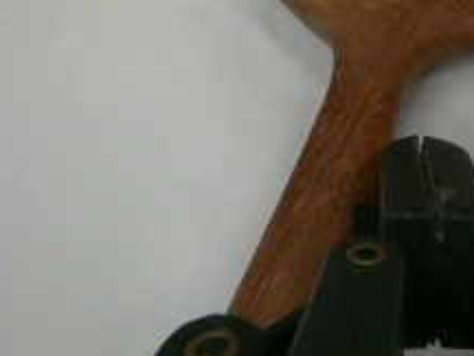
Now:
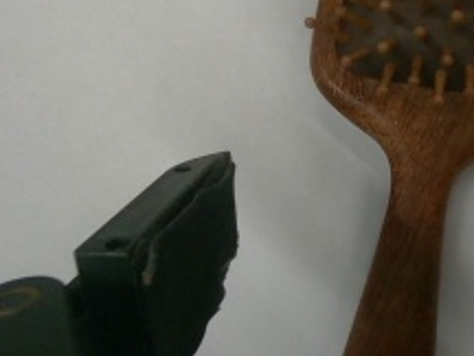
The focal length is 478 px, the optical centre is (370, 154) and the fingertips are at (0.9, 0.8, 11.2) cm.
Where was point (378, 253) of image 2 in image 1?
[309, 142]
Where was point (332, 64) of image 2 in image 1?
out of view
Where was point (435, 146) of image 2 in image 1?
[388, 27]
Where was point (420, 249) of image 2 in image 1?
[360, 138]
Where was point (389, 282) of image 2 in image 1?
[315, 177]
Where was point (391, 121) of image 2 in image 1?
[337, 2]
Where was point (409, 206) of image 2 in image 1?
[351, 90]
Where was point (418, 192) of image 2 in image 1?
[363, 74]
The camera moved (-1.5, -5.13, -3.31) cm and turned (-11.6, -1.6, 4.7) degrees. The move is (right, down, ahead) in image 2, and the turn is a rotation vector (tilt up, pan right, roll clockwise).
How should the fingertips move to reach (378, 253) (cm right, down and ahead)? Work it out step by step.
Same point in image 1: (309, 142)
Lens distortion: small
Without the rotation = (309, 142) rotated by (11.6, 1.6, -4.7) degrees = (316, 48)
Disparity in y = 48 - 253 = -205 px
Pixels from centre = 48 - 154 = -106 px
Depth = (focal length × move down - pixels from centre × move ahead) / disparity = (478 × (-5.13) - (-106) × (-3.31)) / (-205) = (-2452.14 - 350.86) / (-205) = -2803 / (-205) = 13.7 cm
Right of the camera = (x - centre x) × depth / focal length = (378 - 370) × 13.7 / 478 = 0.2 cm
Down from the camera = (y - centre y) × depth / focal length = (253 - 154) × 13.7 / 478 = 2.8 cm
Offset = (right, down, depth) - fingertips = (0.2, 2.8, 13.7) - (0.9, 0.8, 11.2) = (-0.7, 2.0, 2.5) cm
Between the fingers? no
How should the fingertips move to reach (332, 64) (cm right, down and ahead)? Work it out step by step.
Same point in image 1: out of view, so can't triangulate
Estimated depth ≈ 14.4 cm
Right of the camera = (x - centre x) × depth / focal length = (332 - 370) × 14.4 / 478 = -1.1 cm
Down from the camera = (y - centre y) × depth / focal length = (64 - 154) × 14.4 / 478 = -2.7 cm
Offset = (right, down, depth) - fingertips = (-1.1, -2.7, 14.4) - (0.9, 0.8, 11.2) = (-2.0, -3.5, 3.2) cm
Between the fingers? no
